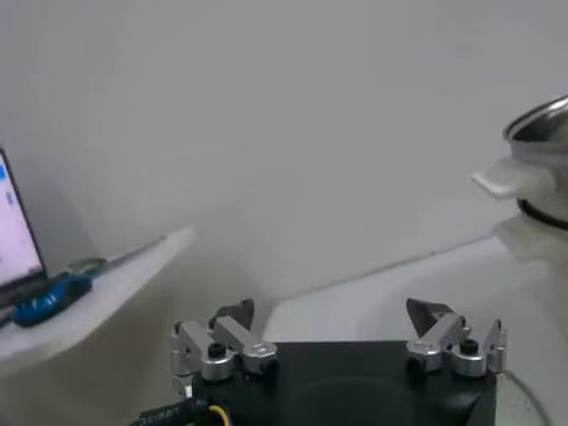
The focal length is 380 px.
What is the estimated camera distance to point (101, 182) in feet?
2.410

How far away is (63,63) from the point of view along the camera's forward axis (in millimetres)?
685

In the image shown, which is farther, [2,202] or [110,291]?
[2,202]

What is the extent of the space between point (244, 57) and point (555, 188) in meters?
0.507

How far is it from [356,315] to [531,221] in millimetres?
317

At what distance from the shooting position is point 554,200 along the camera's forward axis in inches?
11.50

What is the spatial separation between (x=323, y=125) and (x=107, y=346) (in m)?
0.650

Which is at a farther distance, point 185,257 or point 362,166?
point 185,257

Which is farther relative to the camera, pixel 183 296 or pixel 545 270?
pixel 183 296

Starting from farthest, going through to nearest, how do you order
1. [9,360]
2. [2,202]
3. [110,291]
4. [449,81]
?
[2,202] > [449,81] > [110,291] > [9,360]

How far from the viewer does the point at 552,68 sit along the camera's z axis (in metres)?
0.564

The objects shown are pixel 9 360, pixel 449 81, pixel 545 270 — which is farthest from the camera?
pixel 449 81

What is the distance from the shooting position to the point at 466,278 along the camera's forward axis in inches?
21.89

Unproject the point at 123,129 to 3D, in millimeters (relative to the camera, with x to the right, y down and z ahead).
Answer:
(-286, -150, 700)

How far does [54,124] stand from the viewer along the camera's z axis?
71.8 cm

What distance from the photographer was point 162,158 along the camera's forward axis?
0.703 metres

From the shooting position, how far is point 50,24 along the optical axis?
2.203 feet

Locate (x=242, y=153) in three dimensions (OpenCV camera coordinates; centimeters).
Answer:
(-7.2, -10.5, 67.9)

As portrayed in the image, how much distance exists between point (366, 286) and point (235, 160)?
12.66 inches

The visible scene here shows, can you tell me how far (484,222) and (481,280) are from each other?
0.495 feet

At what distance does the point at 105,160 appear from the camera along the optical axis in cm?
72.1

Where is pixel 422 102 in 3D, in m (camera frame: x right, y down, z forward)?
(0.228, -0.181, 0.608)

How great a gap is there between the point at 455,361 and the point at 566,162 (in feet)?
0.667
